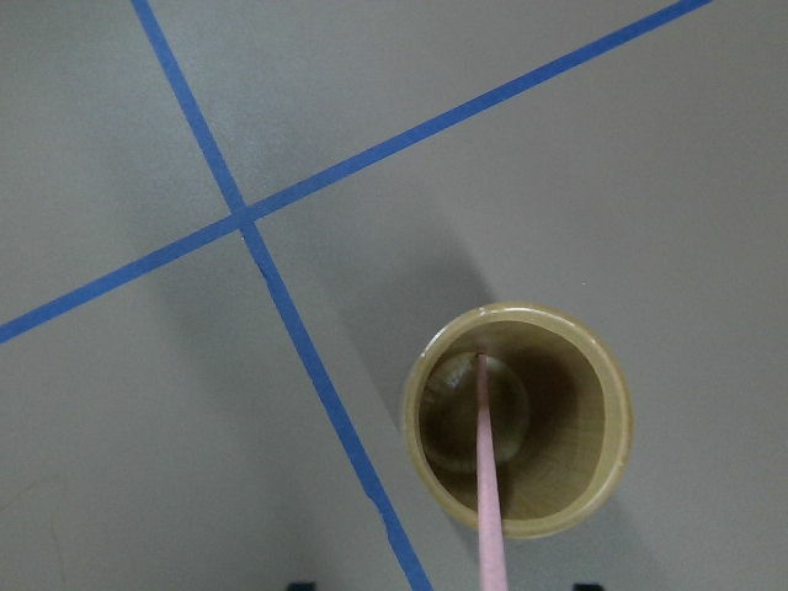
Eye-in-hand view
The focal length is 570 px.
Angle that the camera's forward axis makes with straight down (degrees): 11
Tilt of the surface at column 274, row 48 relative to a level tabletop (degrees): 0
